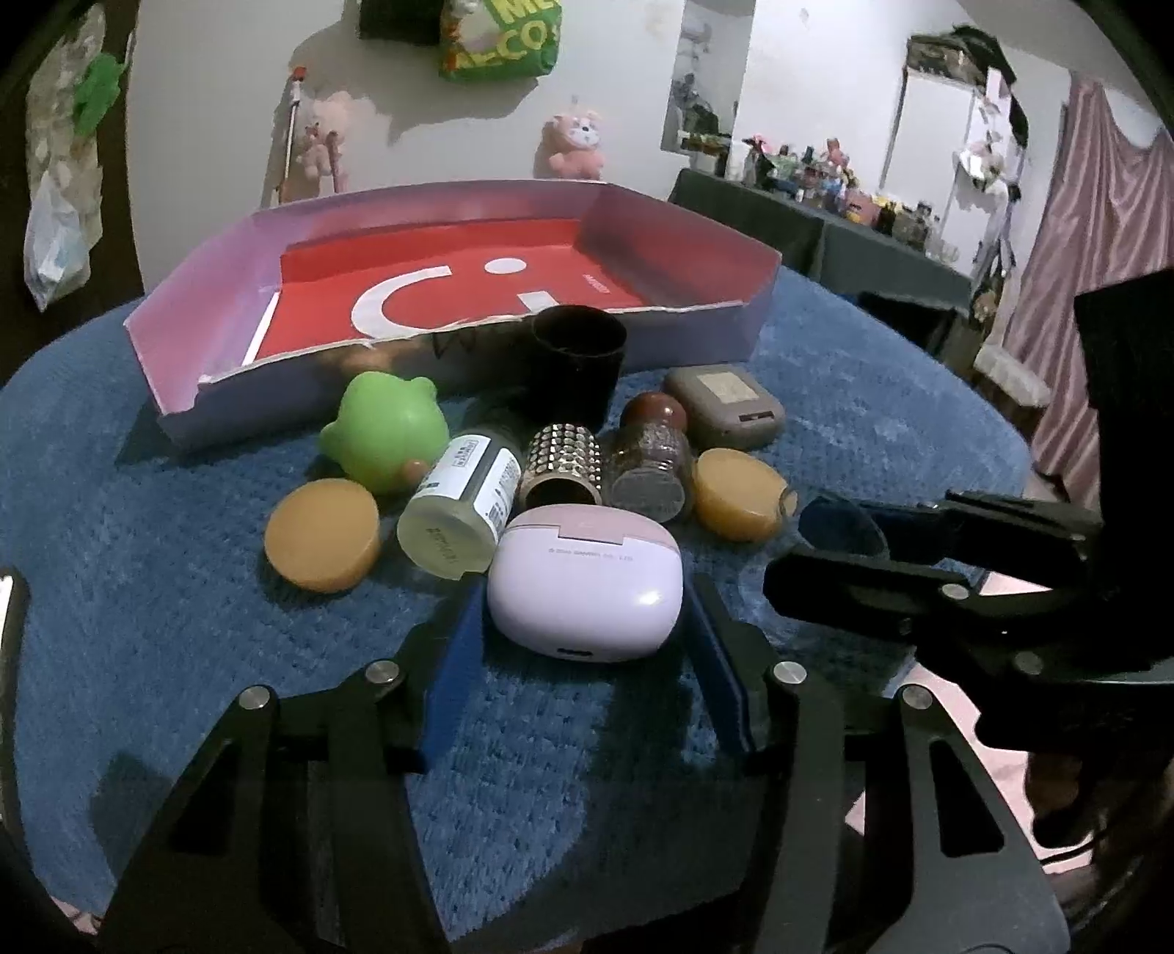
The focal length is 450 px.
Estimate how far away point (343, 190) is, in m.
0.93
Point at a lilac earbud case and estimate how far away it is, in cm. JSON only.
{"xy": [582, 588], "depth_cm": 10.1}
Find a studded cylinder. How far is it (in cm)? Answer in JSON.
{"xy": [563, 466], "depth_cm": 12.8}
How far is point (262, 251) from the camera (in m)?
0.26
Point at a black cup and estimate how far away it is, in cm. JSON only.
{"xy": [575, 359], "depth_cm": 14.4}
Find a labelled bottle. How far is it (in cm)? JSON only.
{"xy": [463, 503], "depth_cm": 10.7}
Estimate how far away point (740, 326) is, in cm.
21.1
